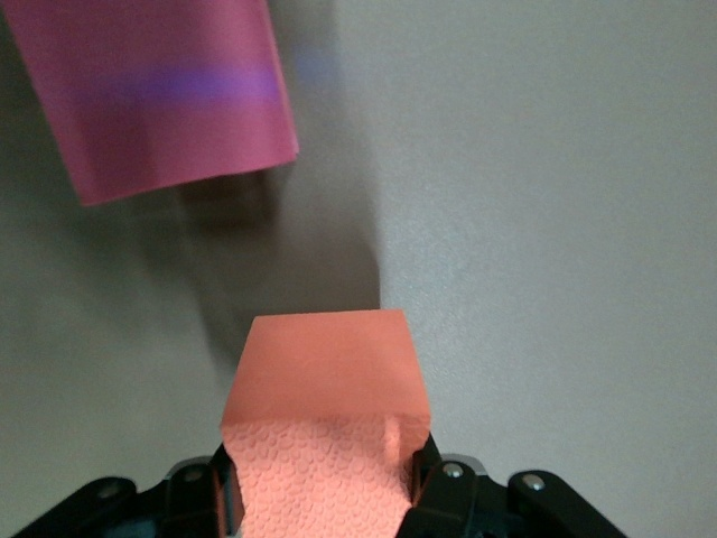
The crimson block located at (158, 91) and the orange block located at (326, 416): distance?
0.095 meters
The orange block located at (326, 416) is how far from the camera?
0.117 meters
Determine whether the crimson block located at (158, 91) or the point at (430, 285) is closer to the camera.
the crimson block located at (158, 91)
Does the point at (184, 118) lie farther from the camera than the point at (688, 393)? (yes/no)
no
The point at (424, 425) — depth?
0.120 meters
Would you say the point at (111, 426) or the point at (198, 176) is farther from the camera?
the point at (111, 426)
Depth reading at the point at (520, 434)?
0.228 meters
